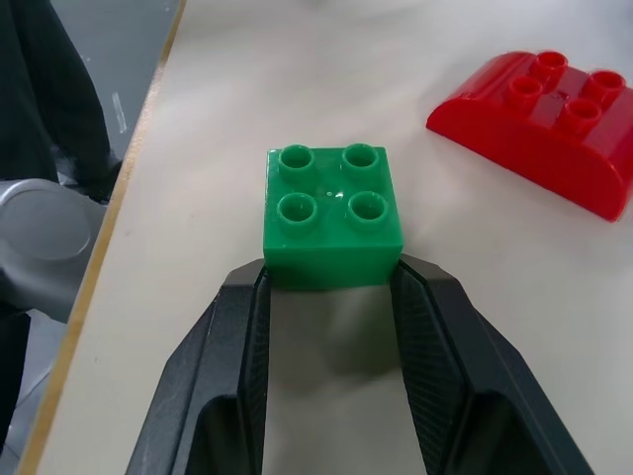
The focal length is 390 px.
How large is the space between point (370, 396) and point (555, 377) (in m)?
0.04

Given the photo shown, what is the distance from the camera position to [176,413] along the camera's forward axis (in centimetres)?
5.7

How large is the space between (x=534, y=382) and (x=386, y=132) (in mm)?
98

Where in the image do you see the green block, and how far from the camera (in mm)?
(331, 218), 86 mm

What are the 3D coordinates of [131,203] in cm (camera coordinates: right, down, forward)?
(-5.6, -1.0, 12.0)

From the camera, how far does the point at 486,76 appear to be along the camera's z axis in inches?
4.80

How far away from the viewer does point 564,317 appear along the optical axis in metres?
0.10

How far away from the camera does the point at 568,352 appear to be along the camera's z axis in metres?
0.09

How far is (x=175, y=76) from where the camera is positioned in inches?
6.31

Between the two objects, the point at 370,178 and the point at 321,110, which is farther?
the point at 321,110

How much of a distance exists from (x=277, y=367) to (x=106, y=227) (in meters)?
0.07

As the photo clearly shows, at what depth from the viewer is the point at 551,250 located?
0.346 feet

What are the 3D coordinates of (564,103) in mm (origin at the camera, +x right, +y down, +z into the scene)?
(74, -39, 112)

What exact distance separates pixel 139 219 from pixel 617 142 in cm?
13.5

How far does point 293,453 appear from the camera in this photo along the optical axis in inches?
3.18

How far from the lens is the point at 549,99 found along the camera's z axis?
4.49 inches

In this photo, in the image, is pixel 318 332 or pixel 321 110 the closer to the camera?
pixel 318 332

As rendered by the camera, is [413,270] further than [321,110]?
No
